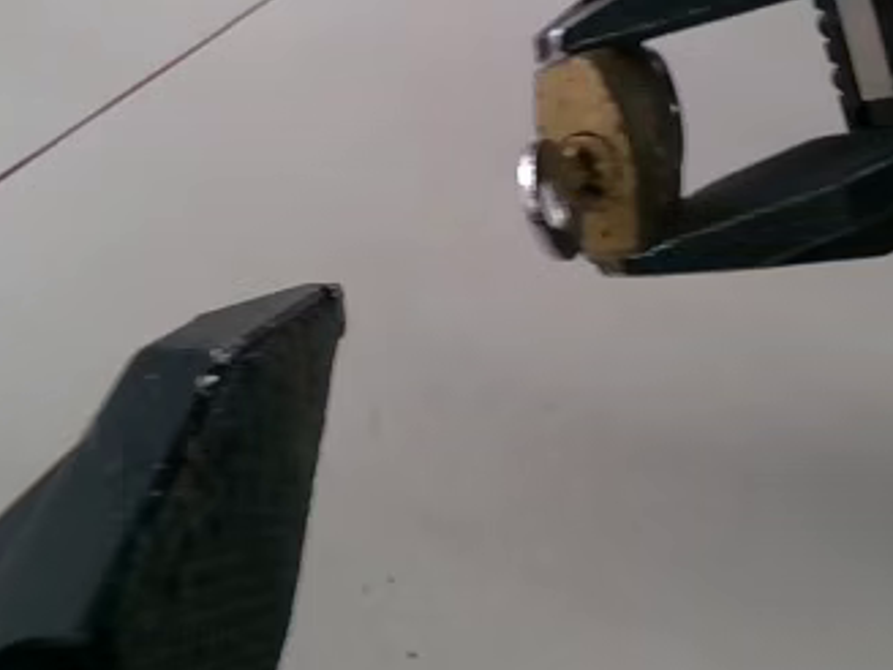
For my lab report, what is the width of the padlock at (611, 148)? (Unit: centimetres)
The padlock at (611, 148): about 1.9 cm.
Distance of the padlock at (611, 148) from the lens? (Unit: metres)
Its depth is about 0.127 m.
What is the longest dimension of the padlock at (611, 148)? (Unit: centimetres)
It's about 2.7 cm long.
